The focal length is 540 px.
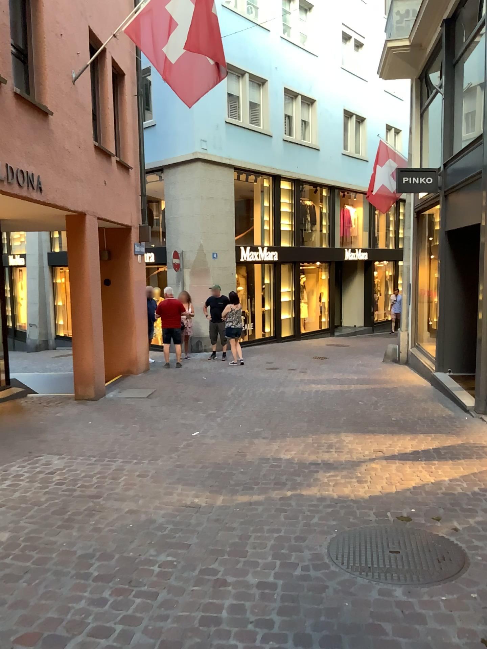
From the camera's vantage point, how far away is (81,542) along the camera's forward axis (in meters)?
2.96

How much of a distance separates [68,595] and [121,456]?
2.25 metres

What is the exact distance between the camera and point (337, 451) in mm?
4824

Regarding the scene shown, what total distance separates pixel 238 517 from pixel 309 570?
78 cm

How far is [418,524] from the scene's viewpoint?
319 cm

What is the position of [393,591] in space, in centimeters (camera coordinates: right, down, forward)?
(68, 124, 246)

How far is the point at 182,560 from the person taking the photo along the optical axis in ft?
9.13

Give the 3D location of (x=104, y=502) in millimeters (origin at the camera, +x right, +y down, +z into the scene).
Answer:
(-915, 1220, 3580)

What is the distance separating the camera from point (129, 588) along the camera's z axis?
2500 mm

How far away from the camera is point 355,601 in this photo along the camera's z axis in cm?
238

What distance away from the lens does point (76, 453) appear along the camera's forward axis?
4688 millimetres

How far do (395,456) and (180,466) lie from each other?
5.97 ft

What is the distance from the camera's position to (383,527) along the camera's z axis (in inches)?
125

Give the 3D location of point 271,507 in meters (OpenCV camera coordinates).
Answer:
(0.19, 1.24, 3.54)

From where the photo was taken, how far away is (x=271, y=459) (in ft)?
15.2
